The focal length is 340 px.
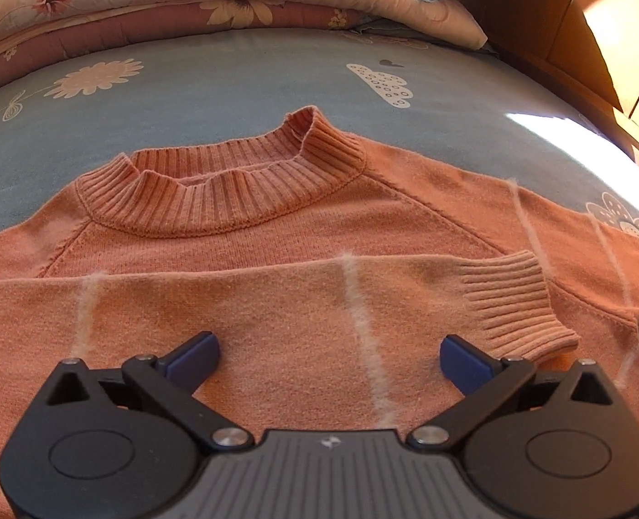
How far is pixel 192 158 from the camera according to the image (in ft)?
0.736

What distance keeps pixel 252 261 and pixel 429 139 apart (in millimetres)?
217

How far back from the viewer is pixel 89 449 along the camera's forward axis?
48mm

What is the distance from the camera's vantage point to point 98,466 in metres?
0.045

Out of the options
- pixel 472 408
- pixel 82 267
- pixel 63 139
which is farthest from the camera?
pixel 63 139

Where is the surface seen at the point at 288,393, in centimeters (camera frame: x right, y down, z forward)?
(-1.3, 5.6, 13.3)

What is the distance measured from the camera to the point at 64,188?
0.620 feet

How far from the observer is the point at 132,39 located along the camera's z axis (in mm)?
459

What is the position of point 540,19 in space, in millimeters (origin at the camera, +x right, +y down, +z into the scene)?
(531, -583, 535)

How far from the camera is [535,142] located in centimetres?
35.6

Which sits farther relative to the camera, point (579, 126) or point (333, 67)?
point (579, 126)

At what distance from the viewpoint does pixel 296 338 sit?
0.149 m

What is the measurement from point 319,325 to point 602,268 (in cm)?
23.7

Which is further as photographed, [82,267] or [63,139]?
[63,139]

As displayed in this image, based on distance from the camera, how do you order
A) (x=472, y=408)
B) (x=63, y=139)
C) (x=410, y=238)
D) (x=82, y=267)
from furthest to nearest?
(x=63, y=139)
(x=410, y=238)
(x=82, y=267)
(x=472, y=408)

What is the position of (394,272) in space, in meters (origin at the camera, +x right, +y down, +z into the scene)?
(0.039, 0.007, 0.176)

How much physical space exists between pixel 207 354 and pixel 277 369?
0.031m

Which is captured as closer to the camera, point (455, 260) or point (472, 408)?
point (472, 408)

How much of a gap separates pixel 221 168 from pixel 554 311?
0.798ft

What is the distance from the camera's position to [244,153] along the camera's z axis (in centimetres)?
23.5

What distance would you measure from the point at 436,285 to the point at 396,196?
0.070 metres

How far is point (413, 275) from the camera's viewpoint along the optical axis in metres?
0.178

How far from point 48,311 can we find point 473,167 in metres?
0.333
